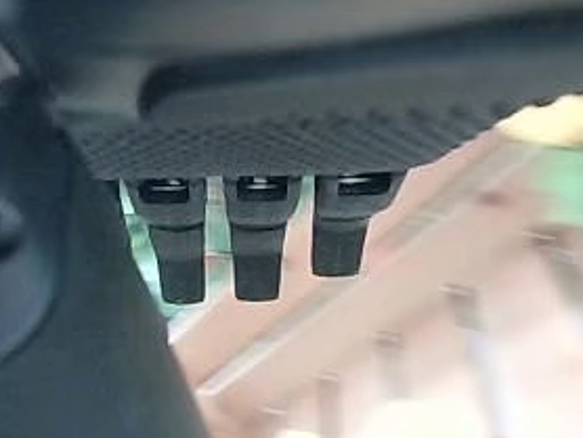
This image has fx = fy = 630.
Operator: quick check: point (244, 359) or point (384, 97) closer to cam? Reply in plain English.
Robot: Point (244, 359) and point (384, 97) differ in depth, and the closer of them is point (384, 97).
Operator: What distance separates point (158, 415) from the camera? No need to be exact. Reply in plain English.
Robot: From the lens, point (158, 415) is about 6 cm away.
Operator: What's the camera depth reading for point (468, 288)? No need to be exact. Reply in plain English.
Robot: The scene depth at point (468, 288) is 41 cm.
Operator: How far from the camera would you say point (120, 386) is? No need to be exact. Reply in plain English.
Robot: By my estimate, point (120, 386) is 6 cm from the camera.
